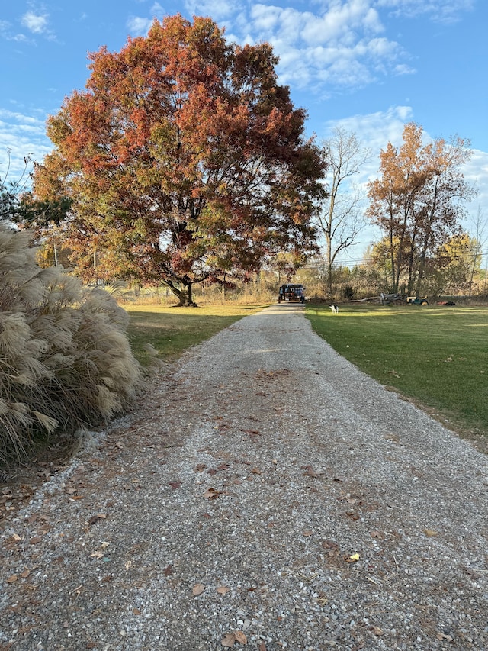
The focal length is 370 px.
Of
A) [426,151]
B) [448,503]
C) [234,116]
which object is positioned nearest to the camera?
[448,503]

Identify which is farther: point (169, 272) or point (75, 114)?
point (169, 272)

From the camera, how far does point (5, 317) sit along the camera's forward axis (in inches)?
134

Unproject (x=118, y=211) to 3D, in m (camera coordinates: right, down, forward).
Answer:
(-6.07, -5.54, 17.75)

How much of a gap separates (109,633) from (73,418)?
105 inches

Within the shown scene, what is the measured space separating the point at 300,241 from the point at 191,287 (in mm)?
7679

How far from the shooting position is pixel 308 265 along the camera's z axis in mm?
37406

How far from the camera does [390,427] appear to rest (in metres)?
4.68

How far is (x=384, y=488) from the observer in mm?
3193

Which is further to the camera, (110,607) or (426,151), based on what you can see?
(426,151)

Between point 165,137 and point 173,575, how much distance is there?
1785cm

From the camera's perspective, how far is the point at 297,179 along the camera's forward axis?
19.4m

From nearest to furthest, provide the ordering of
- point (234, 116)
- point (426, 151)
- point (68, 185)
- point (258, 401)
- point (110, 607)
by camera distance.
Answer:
point (110, 607), point (258, 401), point (234, 116), point (68, 185), point (426, 151)

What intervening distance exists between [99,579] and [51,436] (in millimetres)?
2172

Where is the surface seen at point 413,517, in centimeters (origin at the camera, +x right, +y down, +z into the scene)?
(129, 146, 279)

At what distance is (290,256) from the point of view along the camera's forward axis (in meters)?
22.0

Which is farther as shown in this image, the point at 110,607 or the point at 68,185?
the point at 68,185

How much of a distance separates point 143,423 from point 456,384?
5505 millimetres

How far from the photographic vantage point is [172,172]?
55.5 feet

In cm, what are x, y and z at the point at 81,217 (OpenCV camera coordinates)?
(-871, -578, 1970)

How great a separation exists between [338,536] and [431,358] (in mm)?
7427

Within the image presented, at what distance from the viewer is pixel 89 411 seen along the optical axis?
424cm

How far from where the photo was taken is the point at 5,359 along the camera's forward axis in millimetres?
3324
